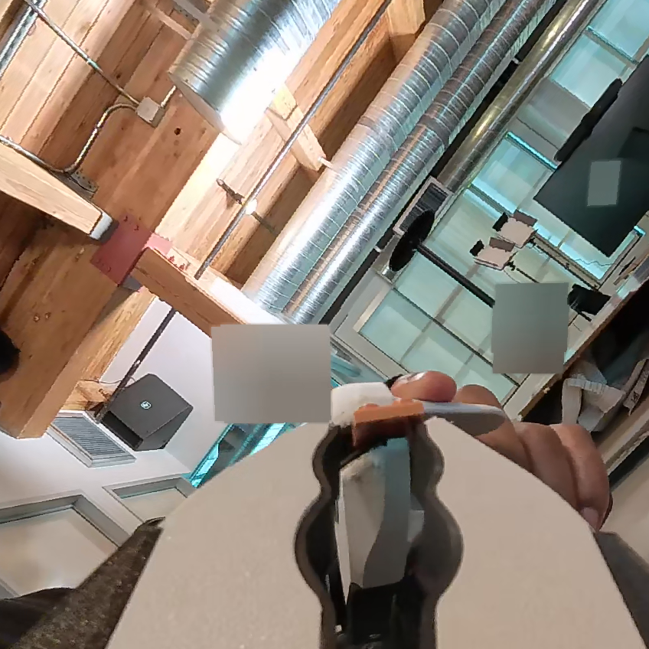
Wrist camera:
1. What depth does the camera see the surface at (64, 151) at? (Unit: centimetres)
367.7 centimetres
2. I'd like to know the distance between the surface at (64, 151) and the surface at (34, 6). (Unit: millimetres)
809 millimetres
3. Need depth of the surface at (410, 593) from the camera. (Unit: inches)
8.5 inches
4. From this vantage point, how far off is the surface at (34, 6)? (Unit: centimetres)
299.3 centimetres
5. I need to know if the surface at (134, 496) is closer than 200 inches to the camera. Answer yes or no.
yes
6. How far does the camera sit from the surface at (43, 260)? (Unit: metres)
3.800 metres
